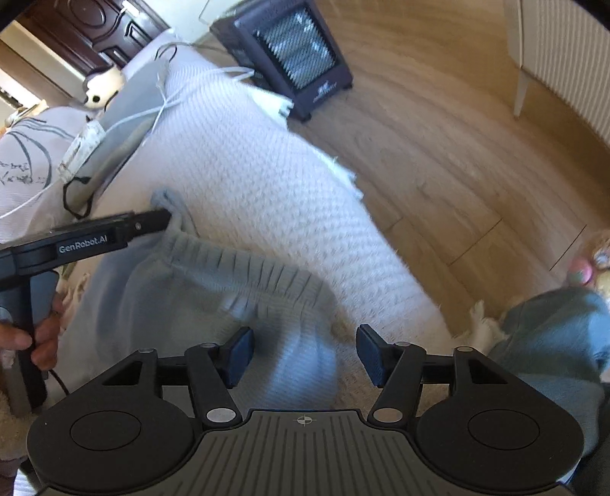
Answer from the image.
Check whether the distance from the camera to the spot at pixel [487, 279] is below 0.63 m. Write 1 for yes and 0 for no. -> 1
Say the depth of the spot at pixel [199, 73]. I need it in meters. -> 0.454 m
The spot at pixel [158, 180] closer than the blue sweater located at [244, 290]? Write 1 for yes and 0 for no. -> 0
